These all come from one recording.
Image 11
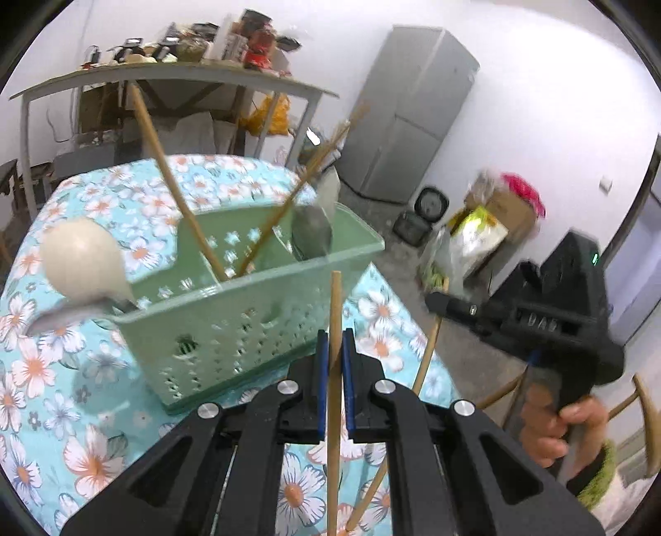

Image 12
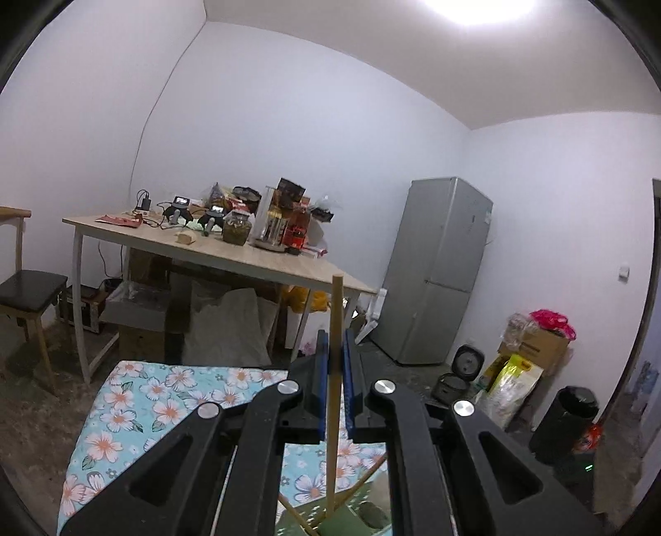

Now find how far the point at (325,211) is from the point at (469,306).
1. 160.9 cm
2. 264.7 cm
1. 160.9 cm
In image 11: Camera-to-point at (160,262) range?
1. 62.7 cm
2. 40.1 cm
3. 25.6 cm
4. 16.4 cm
3. 25.6 cm
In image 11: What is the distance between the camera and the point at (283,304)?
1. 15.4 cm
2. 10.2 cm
1. 15.4 cm
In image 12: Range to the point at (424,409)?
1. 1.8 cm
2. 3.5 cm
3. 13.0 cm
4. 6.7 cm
4. 6.7 cm
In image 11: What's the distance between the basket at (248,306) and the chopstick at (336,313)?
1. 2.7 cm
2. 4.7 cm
2. 4.7 cm
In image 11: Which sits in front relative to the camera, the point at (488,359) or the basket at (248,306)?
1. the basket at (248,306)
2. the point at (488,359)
1. the basket at (248,306)
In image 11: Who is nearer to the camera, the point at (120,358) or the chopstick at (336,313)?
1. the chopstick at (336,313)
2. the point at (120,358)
1. the chopstick at (336,313)
